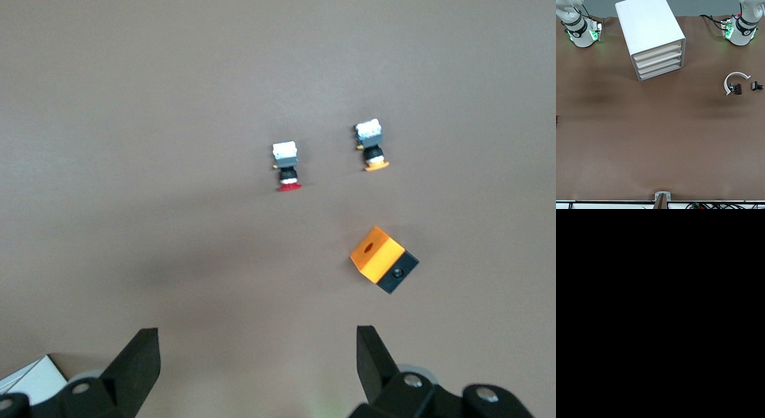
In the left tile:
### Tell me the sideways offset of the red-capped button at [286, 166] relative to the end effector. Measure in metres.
About 0.026 m right.

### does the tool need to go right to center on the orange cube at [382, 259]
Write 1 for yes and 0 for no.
1

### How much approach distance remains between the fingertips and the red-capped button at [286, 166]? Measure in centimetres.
Roughly 38.7 cm.

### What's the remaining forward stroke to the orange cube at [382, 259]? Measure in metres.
0.350 m more.

